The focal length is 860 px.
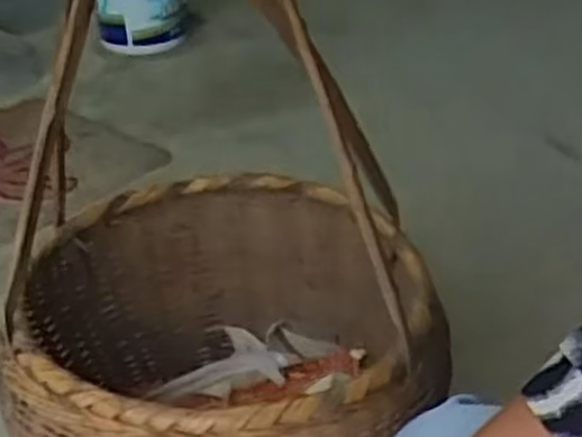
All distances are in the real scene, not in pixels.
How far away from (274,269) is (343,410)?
40.5 cm

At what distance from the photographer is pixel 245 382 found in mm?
959

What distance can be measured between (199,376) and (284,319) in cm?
12.6

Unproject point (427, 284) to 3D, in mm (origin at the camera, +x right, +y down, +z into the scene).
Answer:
(124, 61, 791)

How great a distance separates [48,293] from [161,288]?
0.15 meters

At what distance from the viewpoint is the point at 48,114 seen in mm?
677

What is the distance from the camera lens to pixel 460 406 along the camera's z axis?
42.5 centimetres

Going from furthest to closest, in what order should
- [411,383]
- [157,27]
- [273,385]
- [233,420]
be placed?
[157,27] > [273,385] > [411,383] > [233,420]

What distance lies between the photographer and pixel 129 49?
2.23 metres

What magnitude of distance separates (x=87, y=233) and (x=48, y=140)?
21.4 cm

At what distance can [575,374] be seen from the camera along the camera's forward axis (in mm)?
334

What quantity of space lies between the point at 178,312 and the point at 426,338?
40.2cm

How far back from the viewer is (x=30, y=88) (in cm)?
211.3

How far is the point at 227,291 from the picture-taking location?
1.05 meters

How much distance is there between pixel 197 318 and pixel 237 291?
0.06 metres

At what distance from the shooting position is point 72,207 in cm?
165.8

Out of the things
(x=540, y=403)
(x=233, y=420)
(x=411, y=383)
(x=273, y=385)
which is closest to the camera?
(x=540, y=403)

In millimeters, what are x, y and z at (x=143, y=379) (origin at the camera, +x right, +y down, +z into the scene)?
(-179, 195, 1027)

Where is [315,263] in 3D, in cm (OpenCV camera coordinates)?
(2.8, 5.4, 103.2)

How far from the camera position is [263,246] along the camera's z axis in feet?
3.33

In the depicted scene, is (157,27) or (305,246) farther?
(157,27)

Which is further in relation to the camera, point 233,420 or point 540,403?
point 233,420

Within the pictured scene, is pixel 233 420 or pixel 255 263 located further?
pixel 255 263
